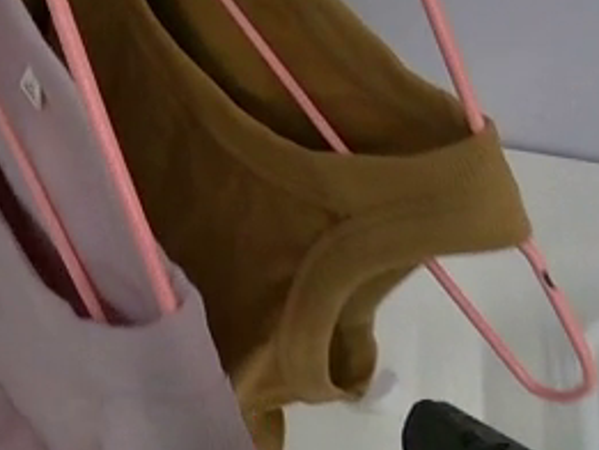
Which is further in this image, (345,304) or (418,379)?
(418,379)

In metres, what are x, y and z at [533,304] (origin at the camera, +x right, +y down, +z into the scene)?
(0.173, 0.061, 0.695)

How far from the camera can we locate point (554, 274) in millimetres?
715

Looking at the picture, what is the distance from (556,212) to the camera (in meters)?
0.74

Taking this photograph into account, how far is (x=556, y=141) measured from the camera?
0.75m

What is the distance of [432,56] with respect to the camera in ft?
2.15

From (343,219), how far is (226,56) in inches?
3.23

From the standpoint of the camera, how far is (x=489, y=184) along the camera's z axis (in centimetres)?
28.2

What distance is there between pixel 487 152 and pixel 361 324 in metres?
0.16

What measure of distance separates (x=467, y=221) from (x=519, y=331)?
412mm

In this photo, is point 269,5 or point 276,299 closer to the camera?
point 269,5

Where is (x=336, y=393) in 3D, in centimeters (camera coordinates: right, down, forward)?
(1.8, 8.4, 44.2)

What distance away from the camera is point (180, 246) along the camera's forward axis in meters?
0.44

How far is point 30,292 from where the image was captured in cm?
29.9

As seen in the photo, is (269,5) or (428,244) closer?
(428,244)

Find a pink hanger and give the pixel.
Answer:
(118,164)

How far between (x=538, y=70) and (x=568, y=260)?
152 mm

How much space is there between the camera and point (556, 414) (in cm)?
63.1
